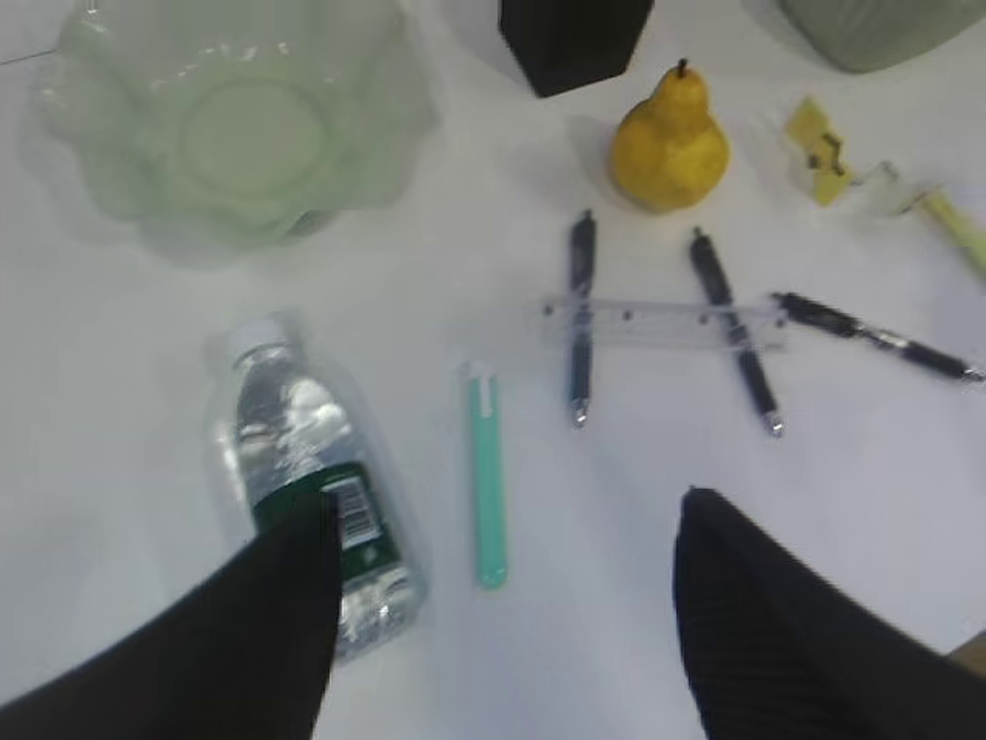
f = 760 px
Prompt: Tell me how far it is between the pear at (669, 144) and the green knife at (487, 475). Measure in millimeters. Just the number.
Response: 228

